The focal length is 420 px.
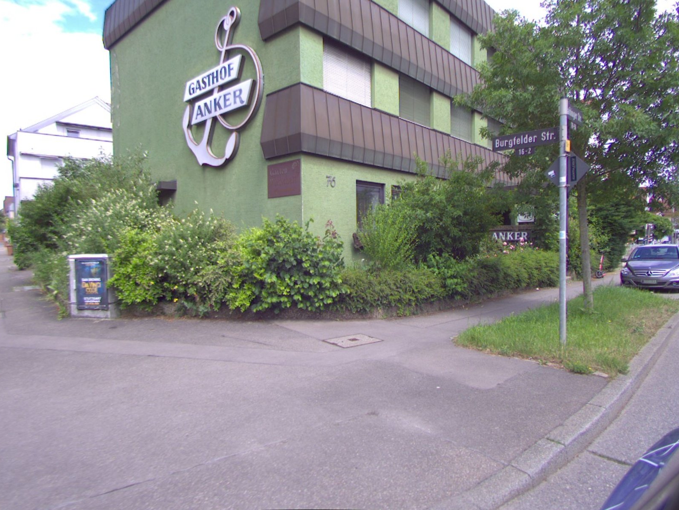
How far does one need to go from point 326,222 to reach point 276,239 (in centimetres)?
322

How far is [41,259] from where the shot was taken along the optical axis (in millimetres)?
10473

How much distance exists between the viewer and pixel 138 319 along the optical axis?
286 inches

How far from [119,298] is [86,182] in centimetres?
453

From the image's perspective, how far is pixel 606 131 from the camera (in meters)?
6.86

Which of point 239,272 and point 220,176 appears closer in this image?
point 239,272

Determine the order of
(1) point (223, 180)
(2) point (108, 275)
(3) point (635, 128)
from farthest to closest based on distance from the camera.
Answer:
1. (1) point (223, 180)
2. (2) point (108, 275)
3. (3) point (635, 128)

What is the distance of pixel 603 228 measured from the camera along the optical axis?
22870 mm

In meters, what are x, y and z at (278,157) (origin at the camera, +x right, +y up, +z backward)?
(-1.50, 2.30, -10.27)

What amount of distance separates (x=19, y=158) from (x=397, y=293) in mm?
25129

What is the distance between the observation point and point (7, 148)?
27940 millimetres

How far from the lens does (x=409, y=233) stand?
9.83m

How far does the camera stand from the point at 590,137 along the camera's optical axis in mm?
7716

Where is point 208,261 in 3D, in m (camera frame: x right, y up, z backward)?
(-2.35, -0.11, -7.43)

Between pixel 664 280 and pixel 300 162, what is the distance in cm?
1287

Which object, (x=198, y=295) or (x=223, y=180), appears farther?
(x=223, y=180)

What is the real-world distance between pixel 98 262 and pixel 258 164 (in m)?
4.76

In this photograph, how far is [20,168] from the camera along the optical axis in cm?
2300

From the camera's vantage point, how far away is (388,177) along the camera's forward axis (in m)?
12.4

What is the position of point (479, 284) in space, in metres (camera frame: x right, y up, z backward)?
(3.45, -0.70, -10.63)

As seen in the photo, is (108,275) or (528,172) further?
(528,172)

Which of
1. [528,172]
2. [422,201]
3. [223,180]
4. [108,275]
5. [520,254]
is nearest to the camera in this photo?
[108,275]

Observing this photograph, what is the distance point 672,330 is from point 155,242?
28.7 ft
